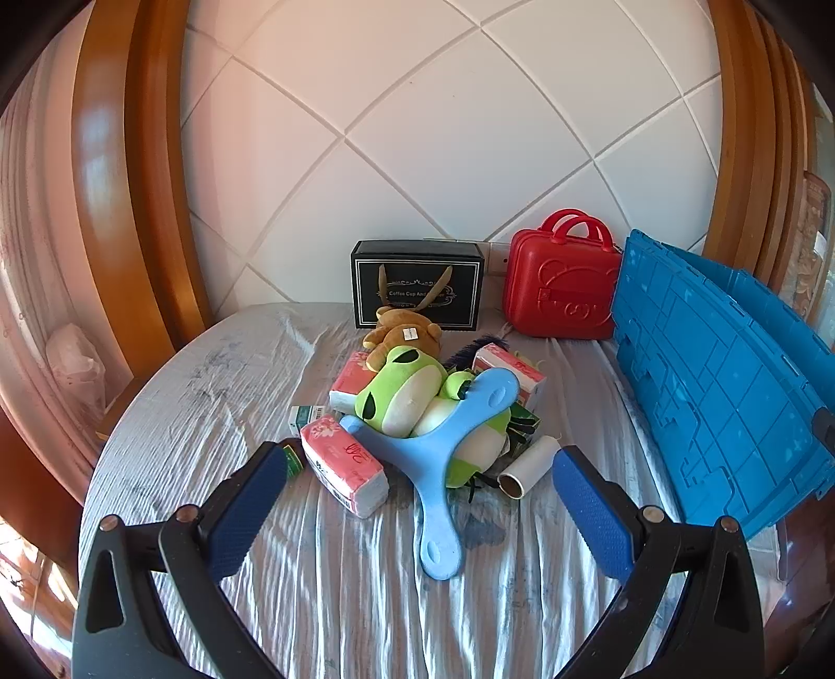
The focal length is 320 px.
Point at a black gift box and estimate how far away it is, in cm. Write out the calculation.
Location: (417, 284)
Edges: (351, 283), (481, 286)
Size in pixels = √((481 − 351)² + (286 − 283)²) = 130 px
Real size ≈ 27.1 cm
Distance from the camera = focal length × real size ÷ size in pixels = 320 × 27.1 ÷ 130 = 66.7 cm
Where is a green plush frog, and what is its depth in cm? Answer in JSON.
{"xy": [402, 391], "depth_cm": 39.0}
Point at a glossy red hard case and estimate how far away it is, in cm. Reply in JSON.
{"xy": [563, 282], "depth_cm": 59.8}
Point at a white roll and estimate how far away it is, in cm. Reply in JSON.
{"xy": [529, 465], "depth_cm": 38.2}
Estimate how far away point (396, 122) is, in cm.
56.2
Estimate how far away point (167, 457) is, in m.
0.386
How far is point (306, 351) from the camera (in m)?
0.634
